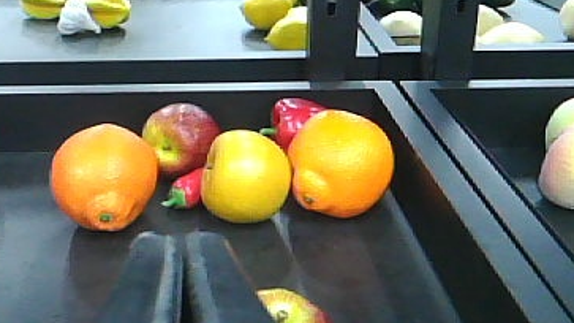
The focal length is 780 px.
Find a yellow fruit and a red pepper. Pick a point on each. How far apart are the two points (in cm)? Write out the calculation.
Yellow fruit: at (247, 173), depth ~ 68.0 cm
Red pepper: at (184, 197), depth ~ 73.0 cm
Difference across the image ~ 6.1 cm
Depth difference = 73.0 - 68.0 = 5.0 cm
Straight-line distance = sqrt(difference across the image**2 + depth difference**2) = sqrt(6.1**2 + 5.0**2) = 7.9 cm
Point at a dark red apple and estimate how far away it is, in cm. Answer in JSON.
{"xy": [179, 130], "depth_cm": 76.3}
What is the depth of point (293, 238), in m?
0.692
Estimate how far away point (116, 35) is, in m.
1.283
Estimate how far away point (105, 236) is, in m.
0.701
